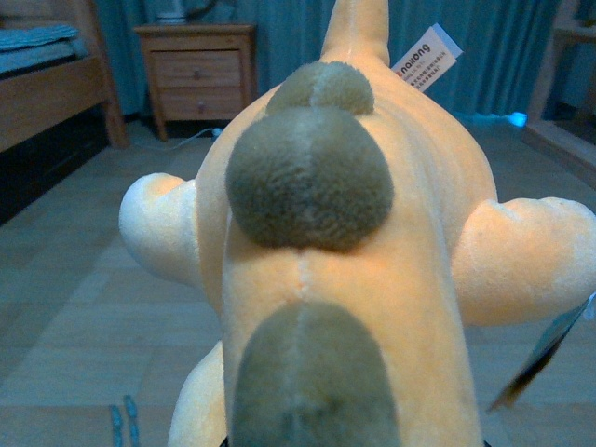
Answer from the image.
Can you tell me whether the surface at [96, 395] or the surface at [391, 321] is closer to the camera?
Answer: surface at [391, 321]
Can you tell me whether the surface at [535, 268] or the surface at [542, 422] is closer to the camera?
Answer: surface at [535, 268]
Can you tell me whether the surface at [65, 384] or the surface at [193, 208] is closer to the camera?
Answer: surface at [193, 208]
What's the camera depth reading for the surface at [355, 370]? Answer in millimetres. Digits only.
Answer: 55
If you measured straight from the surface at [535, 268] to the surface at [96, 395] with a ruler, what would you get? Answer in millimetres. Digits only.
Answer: 777
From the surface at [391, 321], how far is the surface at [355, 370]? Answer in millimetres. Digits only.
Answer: 11
